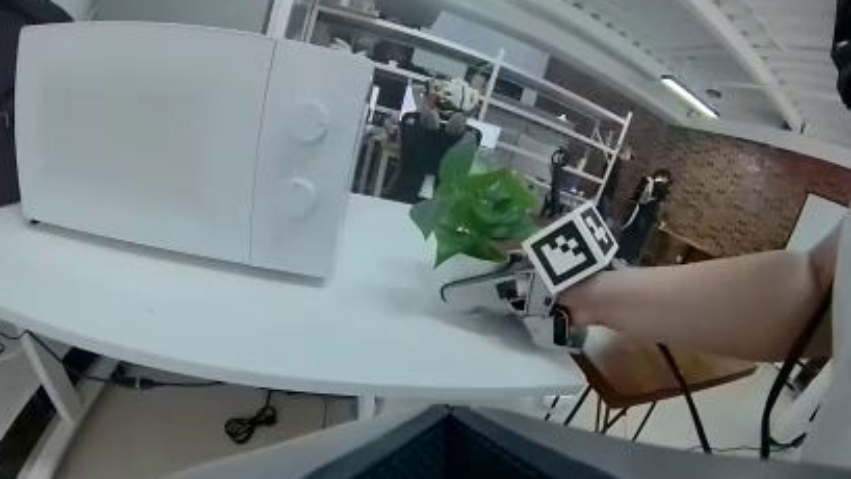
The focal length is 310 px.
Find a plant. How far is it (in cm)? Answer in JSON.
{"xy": [481, 207], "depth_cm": 34.7}
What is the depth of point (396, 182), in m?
2.123
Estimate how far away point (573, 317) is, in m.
0.348
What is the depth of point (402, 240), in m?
0.576
